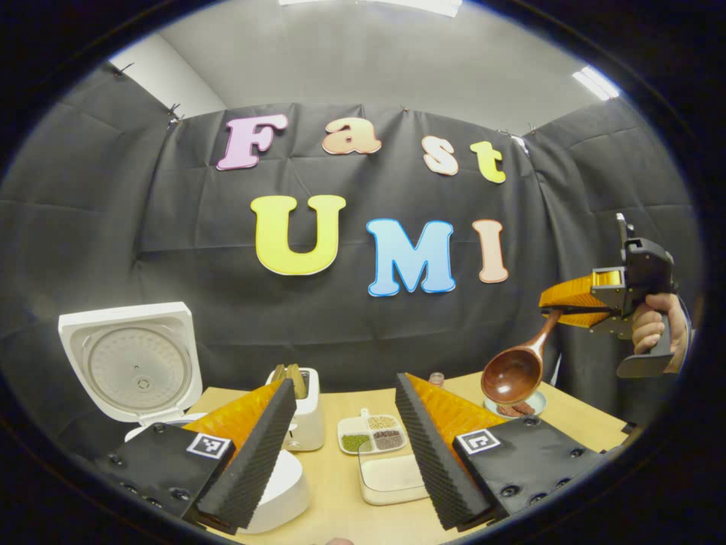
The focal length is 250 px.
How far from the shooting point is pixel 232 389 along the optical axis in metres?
0.760

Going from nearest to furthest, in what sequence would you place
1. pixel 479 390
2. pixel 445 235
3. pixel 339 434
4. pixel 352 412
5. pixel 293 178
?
pixel 339 434 < pixel 352 412 < pixel 479 390 < pixel 293 178 < pixel 445 235

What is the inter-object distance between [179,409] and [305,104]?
137.1cm

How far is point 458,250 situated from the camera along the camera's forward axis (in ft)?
3.162

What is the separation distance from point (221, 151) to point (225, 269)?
592 millimetres

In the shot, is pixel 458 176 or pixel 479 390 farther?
pixel 458 176

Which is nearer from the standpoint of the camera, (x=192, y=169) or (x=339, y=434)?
(x=339, y=434)

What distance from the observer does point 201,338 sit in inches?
28.96

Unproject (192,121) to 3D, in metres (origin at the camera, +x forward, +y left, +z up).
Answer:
(0.733, 0.820, 0.869)

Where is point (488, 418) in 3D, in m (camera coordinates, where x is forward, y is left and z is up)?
(0.081, -0.061, -0.075)

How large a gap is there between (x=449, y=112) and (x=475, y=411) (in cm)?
145.9

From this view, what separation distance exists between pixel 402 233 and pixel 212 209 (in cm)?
75.3

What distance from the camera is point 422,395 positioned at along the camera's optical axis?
11.4 centimetres

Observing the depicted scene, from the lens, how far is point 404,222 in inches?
36.74

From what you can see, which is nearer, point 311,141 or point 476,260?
point 311,141

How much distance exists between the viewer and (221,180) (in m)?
0.778

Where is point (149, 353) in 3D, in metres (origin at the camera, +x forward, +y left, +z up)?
(0.257, 0.349, -0.153)

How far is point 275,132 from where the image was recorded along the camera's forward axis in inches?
32.91

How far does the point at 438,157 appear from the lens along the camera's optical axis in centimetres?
97.1

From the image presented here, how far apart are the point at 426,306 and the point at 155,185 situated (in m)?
1.311

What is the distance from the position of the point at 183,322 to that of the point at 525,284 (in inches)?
52.06

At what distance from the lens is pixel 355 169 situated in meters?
0.897

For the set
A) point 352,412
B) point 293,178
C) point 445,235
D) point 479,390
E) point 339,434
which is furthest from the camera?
point 445,235
